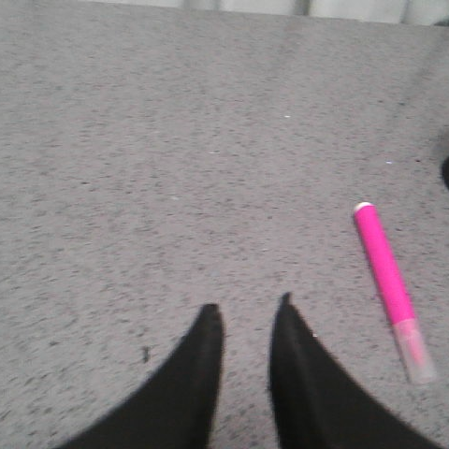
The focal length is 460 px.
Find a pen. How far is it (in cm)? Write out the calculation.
Pixel: (385, 270)
Edge pixels: (363, 202), (425, 382)
Size in pixels = sqrt((425 - 363)^2 + (382 - 202)^2) = 190 px
Real size ≈ 12.9 cm
Distance from the camera = focal length * real size / size in pixels = 460 * 12.9 / 190 = 31.2 cm
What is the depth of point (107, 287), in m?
0.27
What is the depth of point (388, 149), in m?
0.41
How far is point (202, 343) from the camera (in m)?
0.09
